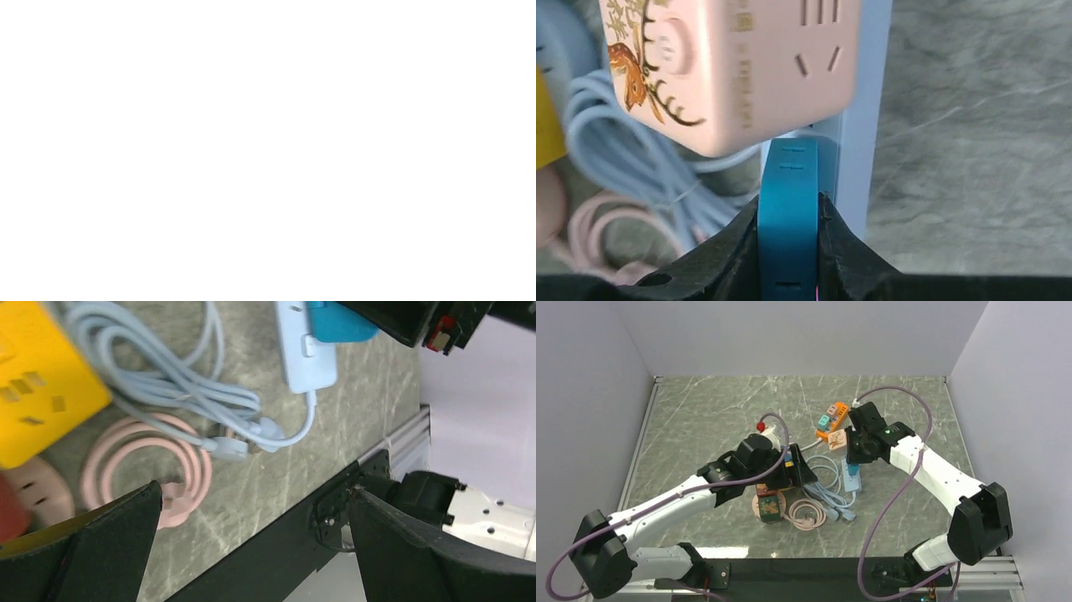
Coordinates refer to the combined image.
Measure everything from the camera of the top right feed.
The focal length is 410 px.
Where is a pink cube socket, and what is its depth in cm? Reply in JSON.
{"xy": [726, 32], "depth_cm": 9.1}
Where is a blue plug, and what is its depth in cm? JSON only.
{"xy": [789, 272], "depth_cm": 11.5}
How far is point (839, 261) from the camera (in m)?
0.088
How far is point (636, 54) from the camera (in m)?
0.109
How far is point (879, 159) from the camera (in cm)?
26.3
